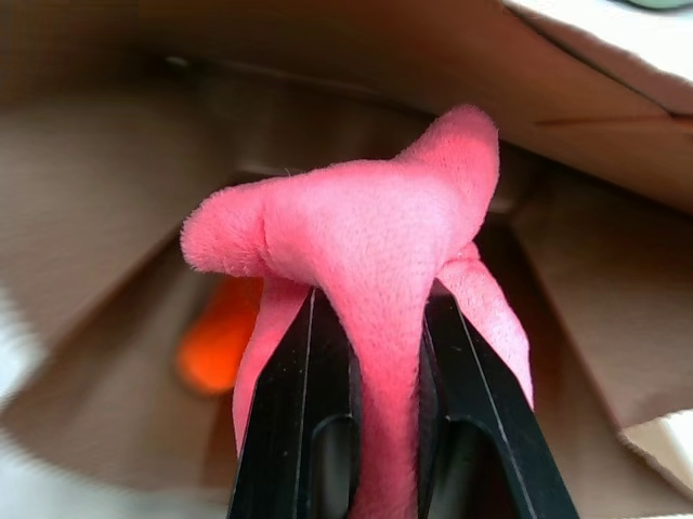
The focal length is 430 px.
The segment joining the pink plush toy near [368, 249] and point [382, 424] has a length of 27mm.
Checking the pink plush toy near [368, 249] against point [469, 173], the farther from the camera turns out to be point [469, 173].
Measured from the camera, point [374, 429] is 65mm away.
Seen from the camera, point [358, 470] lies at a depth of 60mm.
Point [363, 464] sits 65mm from the camera.
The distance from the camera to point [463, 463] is 59mm.
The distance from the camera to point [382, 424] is 65mm.
